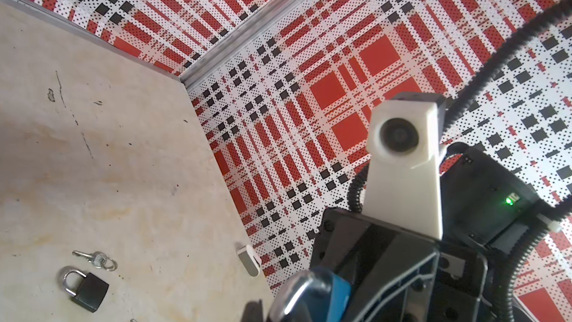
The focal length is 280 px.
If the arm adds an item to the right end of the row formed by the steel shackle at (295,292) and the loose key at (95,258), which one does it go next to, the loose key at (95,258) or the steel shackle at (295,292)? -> the steel shackle
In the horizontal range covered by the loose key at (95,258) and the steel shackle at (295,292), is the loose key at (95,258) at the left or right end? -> left
